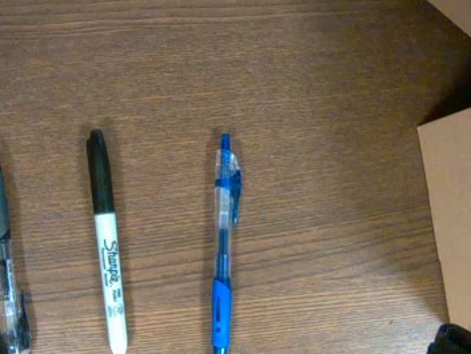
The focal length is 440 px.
To help someone find the grey pen near x=12, y=301, should I tell them to look left of the blue pen near x=228, y=174 in the image? yes
If you traced a finger across the picture starting from its left side, would it hit the grey pen near x=12, y=301 after the blue pen near x=228, y=174? no
